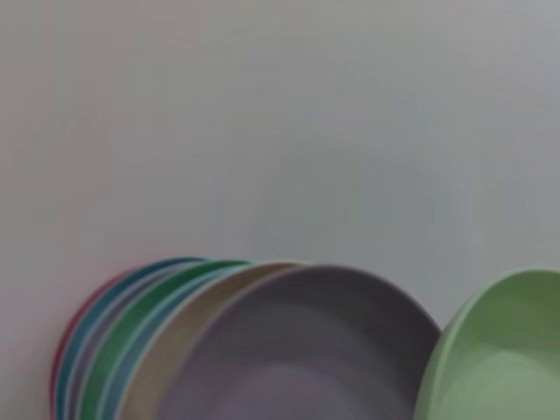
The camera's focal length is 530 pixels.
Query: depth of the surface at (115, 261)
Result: 41.1cm or so.
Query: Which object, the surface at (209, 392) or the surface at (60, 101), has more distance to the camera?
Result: The surface at (60, 101).
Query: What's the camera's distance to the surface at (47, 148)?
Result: 39.8cm or so.
